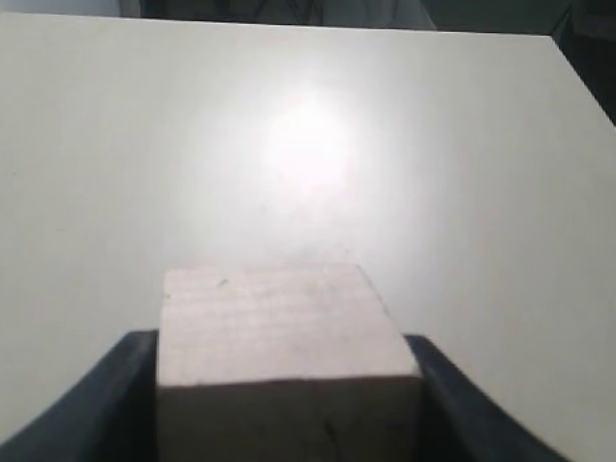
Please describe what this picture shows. A blurred, block-shaped object with a pale top and a dark front sits between dark parts in the foreground, with a pale, shiny tabletop behind it.
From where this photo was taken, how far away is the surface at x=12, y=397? roughly 37.2cm
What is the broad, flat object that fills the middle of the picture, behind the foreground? It is a pale tabletop.
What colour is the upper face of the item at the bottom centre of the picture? Its upper face is a pale pinkish white.
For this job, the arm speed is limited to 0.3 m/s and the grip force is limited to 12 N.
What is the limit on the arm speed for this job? 0.3 m/s
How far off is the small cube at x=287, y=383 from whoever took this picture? roughly 9.7cm
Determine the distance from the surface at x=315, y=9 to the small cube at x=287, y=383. roughly 263.4cm
